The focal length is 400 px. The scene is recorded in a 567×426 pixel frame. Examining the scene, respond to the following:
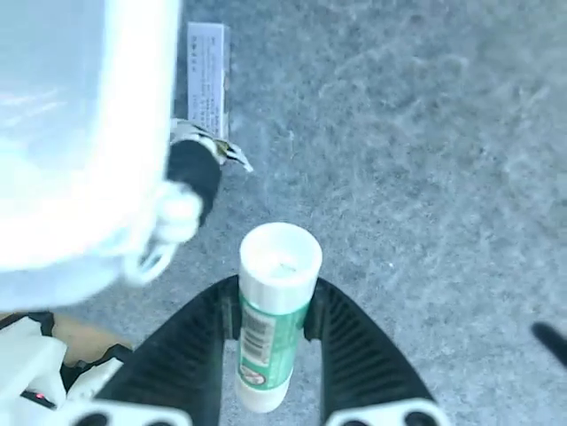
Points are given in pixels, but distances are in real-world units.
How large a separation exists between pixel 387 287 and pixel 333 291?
11.3 centimetres

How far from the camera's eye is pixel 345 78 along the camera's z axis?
0.615ft

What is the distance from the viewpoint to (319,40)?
182 millimetres

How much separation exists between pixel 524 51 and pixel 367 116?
7.5 cm

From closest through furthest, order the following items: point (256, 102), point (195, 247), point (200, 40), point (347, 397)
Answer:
point (347, 397) → point (200, 40) → point (256, 102) → point (195, 247)

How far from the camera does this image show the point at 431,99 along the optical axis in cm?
19.0

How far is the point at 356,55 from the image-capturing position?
0.603ft

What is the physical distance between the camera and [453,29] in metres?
0.18

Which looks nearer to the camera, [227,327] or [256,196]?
[227,327]

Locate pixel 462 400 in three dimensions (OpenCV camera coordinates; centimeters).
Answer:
(10.5, 11.7, 25.1)

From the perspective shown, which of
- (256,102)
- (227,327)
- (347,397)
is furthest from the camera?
(256,102)

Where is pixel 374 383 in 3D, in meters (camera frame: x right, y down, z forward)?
(0.017, 0.036, 0.085)

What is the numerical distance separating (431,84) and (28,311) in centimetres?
24.2

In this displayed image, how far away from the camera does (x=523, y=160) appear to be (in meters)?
0.20

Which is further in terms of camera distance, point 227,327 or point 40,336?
point 40,336

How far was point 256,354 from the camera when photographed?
0.12 metres

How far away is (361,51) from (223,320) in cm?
13.6

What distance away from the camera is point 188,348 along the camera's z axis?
0.09 meters

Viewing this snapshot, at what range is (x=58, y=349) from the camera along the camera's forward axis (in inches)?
8.13

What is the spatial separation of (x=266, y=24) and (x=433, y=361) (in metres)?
0.21

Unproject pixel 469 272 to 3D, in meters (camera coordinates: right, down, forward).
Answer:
(0.097, 0.033, 0.220)

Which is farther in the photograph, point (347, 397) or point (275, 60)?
point (275, 60)

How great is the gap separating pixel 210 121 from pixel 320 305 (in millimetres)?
104
